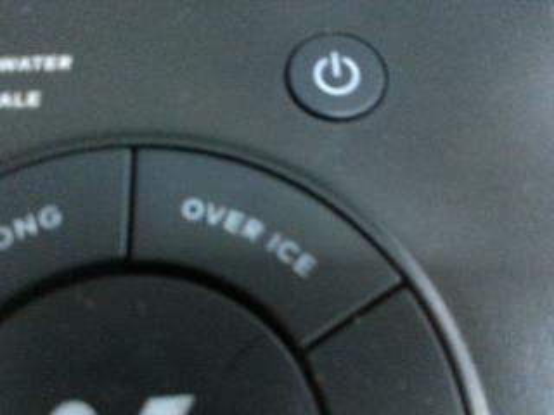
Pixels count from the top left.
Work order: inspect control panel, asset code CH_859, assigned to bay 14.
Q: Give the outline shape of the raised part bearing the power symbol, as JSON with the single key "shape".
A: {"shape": "circle"}
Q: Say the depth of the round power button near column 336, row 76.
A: 0.064 m
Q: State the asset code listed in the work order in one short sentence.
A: The asset code is CH_859.
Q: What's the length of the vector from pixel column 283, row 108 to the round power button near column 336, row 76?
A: 0.008 m
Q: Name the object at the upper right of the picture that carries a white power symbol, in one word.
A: Button
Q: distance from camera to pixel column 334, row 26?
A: 0.067 m
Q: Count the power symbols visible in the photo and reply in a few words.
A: Just one symbol
